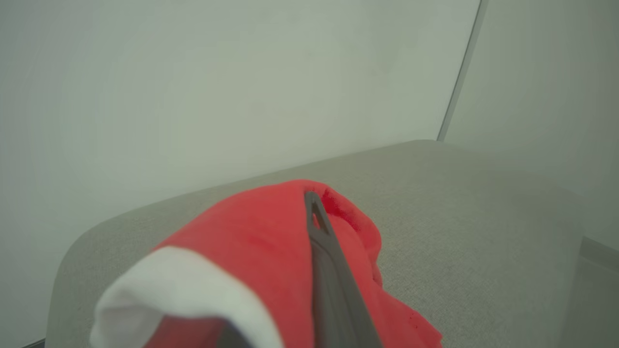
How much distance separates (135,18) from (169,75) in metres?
0.082

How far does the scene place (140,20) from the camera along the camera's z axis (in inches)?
12.59

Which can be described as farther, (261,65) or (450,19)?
(450,19)

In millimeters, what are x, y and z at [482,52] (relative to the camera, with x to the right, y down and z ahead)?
(501, -414, 680)

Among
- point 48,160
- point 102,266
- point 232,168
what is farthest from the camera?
point 232,168

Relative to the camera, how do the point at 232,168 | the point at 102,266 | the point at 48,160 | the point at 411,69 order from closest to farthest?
the point at 102,266 → the point at 48,160 → the point at 232,168 → the point at 411,69

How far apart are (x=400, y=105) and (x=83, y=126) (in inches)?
26.42

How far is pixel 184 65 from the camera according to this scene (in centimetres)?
37.7

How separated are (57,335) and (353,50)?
24.16 inches

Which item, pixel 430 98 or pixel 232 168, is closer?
pixel 232 168

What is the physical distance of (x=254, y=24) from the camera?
395mm

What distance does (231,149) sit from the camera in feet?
1.594

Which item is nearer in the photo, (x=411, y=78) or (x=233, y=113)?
(x=233, y=113)

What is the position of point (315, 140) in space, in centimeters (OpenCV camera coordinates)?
(0.8, -12.6, 56.7)

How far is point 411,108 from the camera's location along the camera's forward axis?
67.6 centimetres

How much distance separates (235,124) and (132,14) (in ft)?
0.701

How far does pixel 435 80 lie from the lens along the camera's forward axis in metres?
0.676

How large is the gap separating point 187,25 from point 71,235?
0.409 m

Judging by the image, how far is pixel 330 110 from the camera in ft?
1.790

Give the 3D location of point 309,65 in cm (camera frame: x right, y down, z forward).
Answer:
(-0.5, -25.5, 47.1)

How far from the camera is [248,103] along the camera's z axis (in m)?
0.456

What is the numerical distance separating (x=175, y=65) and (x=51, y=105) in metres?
0.180

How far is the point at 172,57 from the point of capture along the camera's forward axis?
1.192 ft
